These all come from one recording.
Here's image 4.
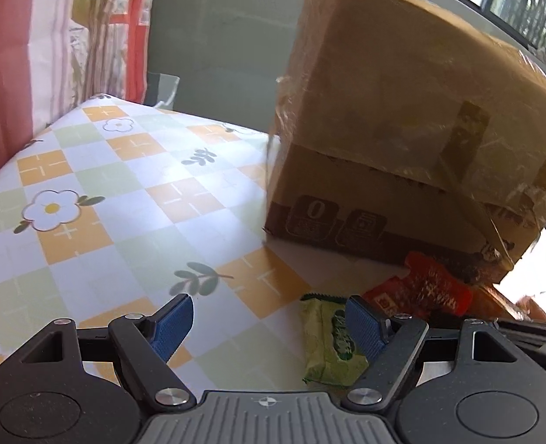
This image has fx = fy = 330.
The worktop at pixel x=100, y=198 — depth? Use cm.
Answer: About 26.2cm
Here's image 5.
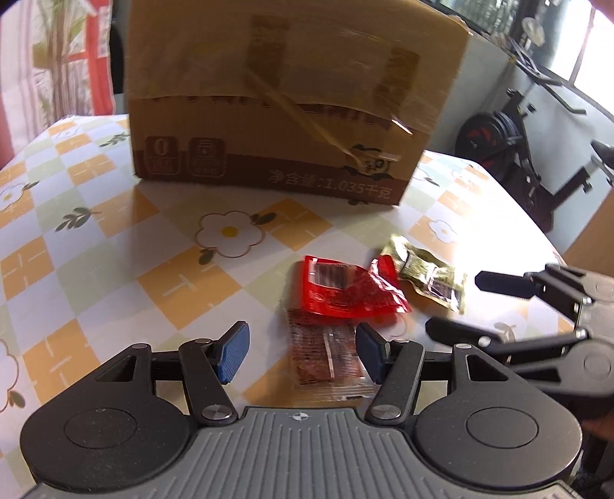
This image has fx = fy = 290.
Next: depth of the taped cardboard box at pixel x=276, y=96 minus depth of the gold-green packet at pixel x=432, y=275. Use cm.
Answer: About -3.3cm
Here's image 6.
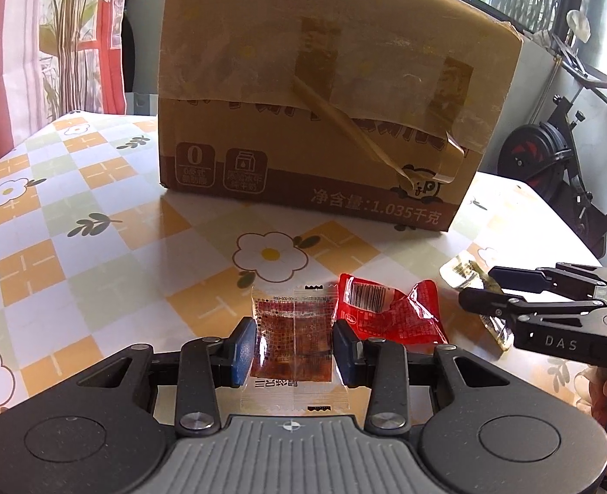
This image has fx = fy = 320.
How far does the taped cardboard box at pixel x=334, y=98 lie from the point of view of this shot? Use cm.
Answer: About 21.8cm
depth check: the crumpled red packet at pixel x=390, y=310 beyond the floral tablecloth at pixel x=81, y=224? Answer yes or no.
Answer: No
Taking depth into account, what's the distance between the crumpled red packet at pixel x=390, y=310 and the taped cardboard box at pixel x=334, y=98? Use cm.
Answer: About 15.1cm
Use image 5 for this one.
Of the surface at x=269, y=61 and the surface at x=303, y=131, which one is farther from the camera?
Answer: The surface at x=303, y=131
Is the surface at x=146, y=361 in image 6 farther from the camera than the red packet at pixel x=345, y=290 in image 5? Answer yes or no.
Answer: No
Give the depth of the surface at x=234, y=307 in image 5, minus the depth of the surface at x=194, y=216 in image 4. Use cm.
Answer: -9.5cm
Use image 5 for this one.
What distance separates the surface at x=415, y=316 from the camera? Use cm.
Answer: About 20.8cm
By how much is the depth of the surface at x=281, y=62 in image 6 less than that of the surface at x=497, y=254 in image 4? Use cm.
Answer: 8.1cm
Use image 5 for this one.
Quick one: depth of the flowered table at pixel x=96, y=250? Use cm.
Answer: About 18.7cm
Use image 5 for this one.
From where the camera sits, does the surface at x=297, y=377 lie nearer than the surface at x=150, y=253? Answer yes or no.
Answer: Yes
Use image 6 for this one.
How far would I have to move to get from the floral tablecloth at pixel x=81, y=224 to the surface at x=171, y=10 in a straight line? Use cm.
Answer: About 18.4cm
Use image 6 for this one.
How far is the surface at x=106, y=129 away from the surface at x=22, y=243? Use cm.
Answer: About 24.4cm
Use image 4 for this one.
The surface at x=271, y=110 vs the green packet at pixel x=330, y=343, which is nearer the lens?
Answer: The green packet at pixel x=330, y=343
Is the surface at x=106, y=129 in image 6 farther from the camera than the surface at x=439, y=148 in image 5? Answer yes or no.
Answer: No
